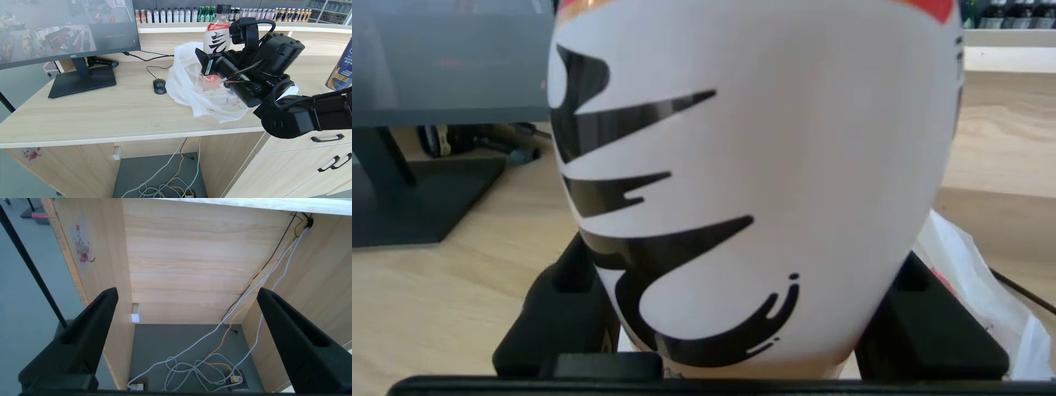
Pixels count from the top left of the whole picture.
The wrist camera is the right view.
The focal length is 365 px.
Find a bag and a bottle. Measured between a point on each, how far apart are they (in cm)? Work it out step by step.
Bag: pixel (979, 287), depth ≈ 24.5 cm
Bottle: pixel (759, 165), depth ≈ 5.5 cm
Difference across the image ≈ 19.1 cm
Depth difference = 24.5 - 5.5 = 19.0 cm
Straight-line distance = √(difference across the image² + depth difference²) = √(19.1² + 19.0²) = 26.9 cm
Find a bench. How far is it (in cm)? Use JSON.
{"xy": [451, 297], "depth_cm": 32.0}
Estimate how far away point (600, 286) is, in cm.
8.3
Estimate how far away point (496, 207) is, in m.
0.447
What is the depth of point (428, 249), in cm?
37.7
